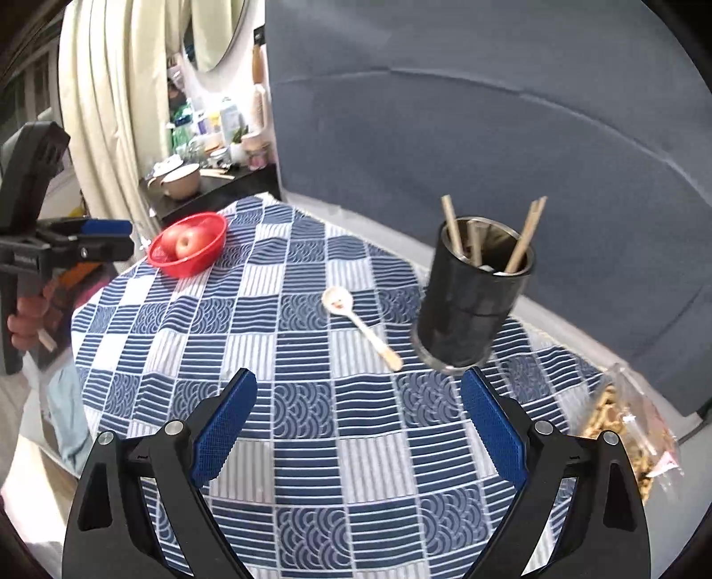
So how far is the spot at (347,217) from the spot at (507,295)? Use inches. Number only.
=> 17.3
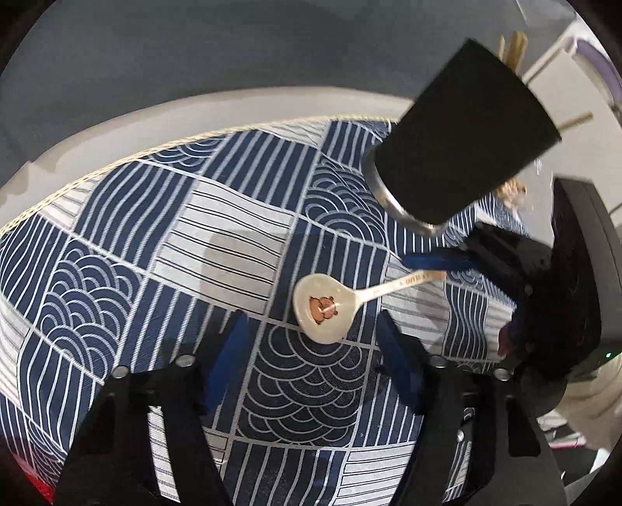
So how far is the spot at (159,223) from the spot at (276,259)? Use inches. Number only.
=> 3.1
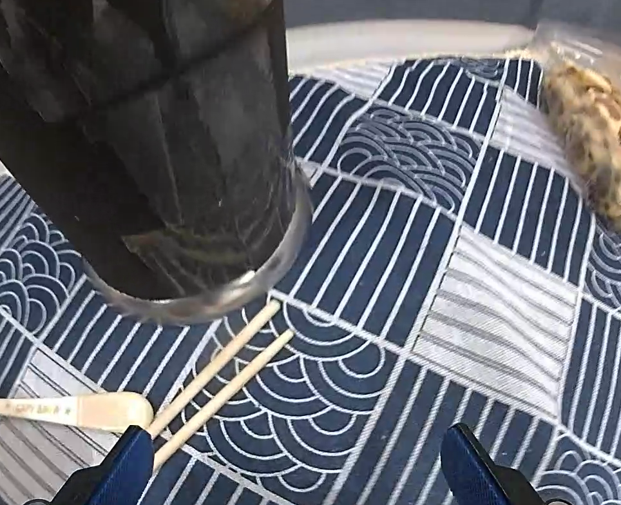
So how far is the spot at (460,106) from the spot at (548,182)? Use inches. Number only.
=> 2.9
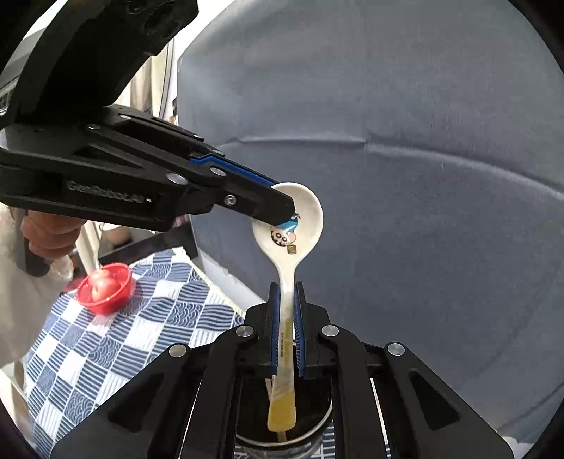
So how far is the spot at (363,167) from the spot at (418,180)? Use inches. Number only.
=> 2.1
